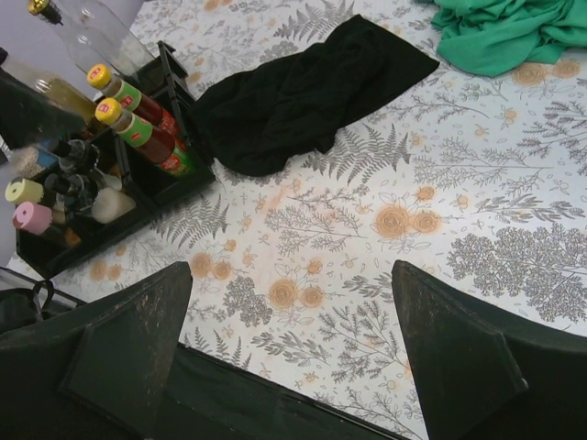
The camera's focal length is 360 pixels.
With 60cm more along my pointing direction, would I still be short of the bottle near 153,142?
no
How far past the fingertips, in the pointing direction, is the black cloth near 280,110? (in centimeters)
36.5
Which side of the fingers is the black cloth near 280,110 on, and how far over? (in centimeters) Positive means right.
-1.9
Is the bottle near 153,142 to the gripper's left or to its right?
left
